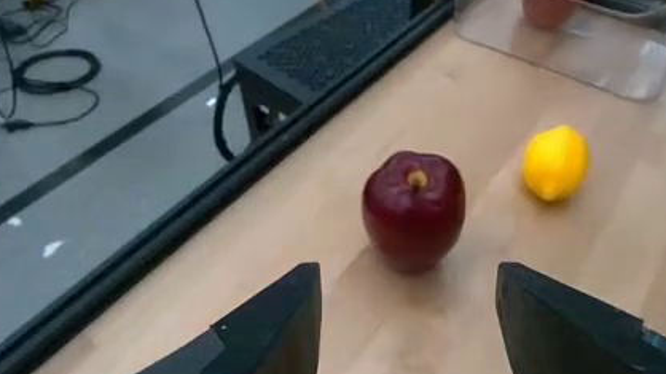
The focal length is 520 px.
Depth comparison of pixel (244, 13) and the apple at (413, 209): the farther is pixel (244, 13).
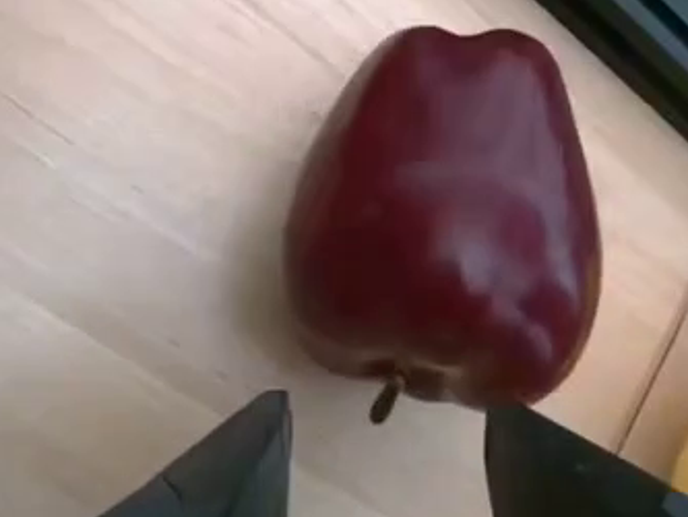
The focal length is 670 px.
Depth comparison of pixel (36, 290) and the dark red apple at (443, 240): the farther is pixel (36, 290).
